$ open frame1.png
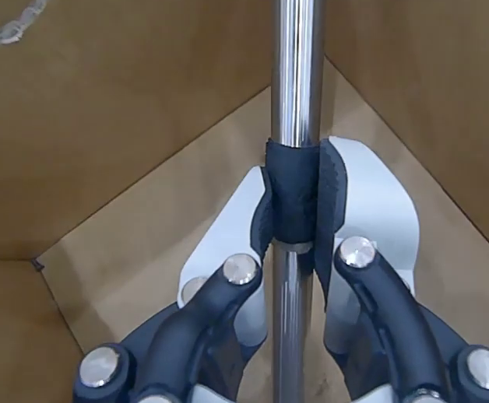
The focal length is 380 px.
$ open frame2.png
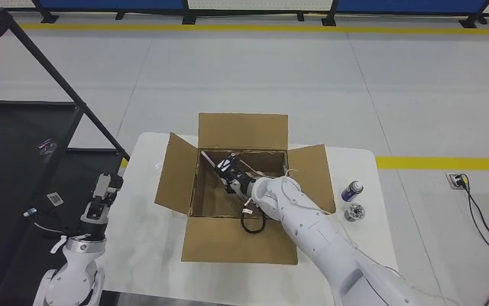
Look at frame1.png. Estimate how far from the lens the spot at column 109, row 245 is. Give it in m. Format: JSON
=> {"value_m": 0.242}
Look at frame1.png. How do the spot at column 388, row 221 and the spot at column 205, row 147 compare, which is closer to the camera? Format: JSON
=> {"value": "spot at column 388, row 221"}
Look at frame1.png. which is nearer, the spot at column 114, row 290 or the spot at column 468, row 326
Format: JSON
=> {"value": "spot at column 468, row 326"}
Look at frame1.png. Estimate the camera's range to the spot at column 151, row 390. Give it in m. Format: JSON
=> {"value_m": 0.071}
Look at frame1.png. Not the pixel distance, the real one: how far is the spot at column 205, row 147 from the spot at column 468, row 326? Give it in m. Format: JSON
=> {"value_m": 0.180}
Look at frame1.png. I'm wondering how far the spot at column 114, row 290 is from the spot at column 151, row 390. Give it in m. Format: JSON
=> {"value_m": 0.176}
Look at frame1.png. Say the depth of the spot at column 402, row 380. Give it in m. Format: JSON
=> {"value_m": 0.066}
